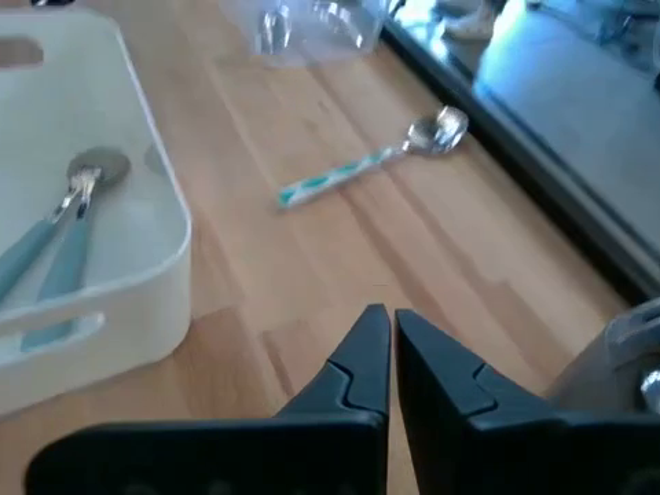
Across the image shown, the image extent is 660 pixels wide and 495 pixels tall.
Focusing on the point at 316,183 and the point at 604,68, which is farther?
the point at 604,68

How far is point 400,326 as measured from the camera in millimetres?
89

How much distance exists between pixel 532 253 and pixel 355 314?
14.0 centimetres

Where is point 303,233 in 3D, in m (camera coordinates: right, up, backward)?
(-0.017, 0.009, -0.289)

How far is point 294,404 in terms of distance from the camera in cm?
6.1

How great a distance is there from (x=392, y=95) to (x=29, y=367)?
0.334 metres

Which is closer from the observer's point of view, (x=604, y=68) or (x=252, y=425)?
(x=252, y=425)

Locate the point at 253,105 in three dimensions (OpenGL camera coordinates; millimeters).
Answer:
(-61, 115, -363)

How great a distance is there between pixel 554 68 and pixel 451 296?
253.2cm

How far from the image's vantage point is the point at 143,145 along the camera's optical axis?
0.985ft

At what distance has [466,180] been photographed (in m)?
0.341

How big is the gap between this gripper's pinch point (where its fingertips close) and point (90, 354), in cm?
14.7

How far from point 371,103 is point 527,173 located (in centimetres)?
14.4

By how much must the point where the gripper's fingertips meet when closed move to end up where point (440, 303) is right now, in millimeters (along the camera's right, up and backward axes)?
(50, -16, -161)

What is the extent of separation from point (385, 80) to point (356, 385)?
392 millimetres

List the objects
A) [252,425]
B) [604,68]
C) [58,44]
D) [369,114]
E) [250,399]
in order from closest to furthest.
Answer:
[252,425]
[250,399]
[58,44]
[369,114]
[604,68]

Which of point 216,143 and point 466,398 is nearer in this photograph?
point 466,398

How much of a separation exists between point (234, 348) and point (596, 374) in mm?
182

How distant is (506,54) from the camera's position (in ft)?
7.626

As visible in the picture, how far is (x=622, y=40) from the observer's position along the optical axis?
8.560 ft

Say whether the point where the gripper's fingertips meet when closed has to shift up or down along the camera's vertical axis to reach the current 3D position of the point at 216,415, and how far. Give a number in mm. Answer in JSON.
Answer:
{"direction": "down", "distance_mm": 62}

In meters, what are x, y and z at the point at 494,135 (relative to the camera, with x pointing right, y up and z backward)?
(0.135, 0.092, -0.356)

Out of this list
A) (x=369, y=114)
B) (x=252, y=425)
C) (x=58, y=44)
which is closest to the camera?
(x=252, y=425)

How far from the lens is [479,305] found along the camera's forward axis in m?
0.271

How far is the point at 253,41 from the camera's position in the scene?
39.5 cm

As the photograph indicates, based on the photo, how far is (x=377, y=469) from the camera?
0.036 meters

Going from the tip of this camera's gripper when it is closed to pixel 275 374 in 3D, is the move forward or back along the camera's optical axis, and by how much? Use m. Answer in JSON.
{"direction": "forward", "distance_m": 0.122}
